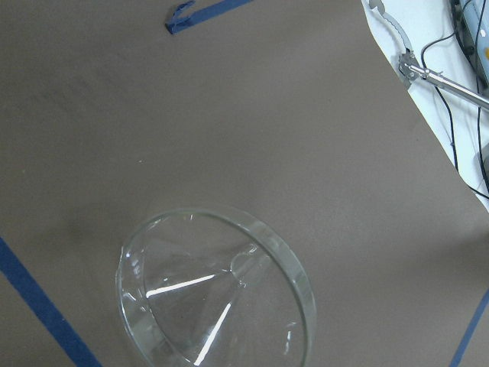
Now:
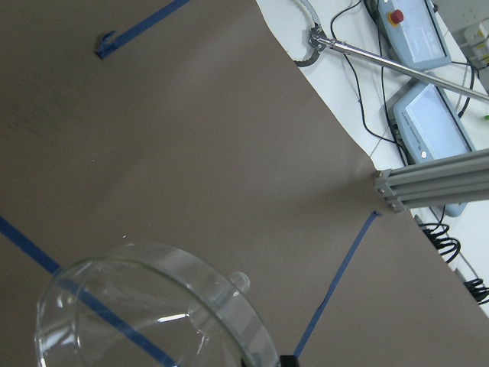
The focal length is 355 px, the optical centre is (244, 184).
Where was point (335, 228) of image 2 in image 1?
[444, 302]
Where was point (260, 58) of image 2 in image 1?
[362, 67]
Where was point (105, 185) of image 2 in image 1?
[152, 200]
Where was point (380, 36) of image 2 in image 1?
[474, 74]
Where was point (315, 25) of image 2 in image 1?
[406, 51]
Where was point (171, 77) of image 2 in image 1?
[255, 71]
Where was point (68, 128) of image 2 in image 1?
[114, 114]
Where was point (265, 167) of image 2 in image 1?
[361, 205]
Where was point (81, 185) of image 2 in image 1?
[119, 195]
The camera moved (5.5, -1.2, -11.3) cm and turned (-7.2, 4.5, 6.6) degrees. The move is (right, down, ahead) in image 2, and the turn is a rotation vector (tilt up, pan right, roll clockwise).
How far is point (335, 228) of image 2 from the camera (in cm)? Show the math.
Same point in image 1: (444, 302)
Lens distortion: small
With the camera's turn undone = (444, 302) rotated by (7.2, -4.5, -6.6) degrees = (413, 230)
Shift in x = 413 - 335 = 78 px
Pixels from centre = 413 - 244 = 169 px
Depth = (focal length * move right - pixels from centre * move ahead) / shift = (355 * 5.5 - 169 * (-11.3)) / 78 = (1952.5 - (-1909.7)) / 78 = 3862.2 / 78 = 49.5 cm
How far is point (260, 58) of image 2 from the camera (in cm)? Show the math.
Same point in image 1: (362, 67)
Lens distortion: small
With the camera's turn undone = (362, 67) rotated by (7.2, -4.5, -6.6) degrees = (320, 7)
Shift in x = 320 - 260 = 60 px
Pixels from centre = 320 - 244 = 76 px
Depth = (focal length * move right - pixels from centre * move ahead) / shift = (355 * 5.5 - 76 * (-11.3)) / 60 = (1952.5 - (-858.8)) / 60 = 2811.3 / 60 = 46.9 cm
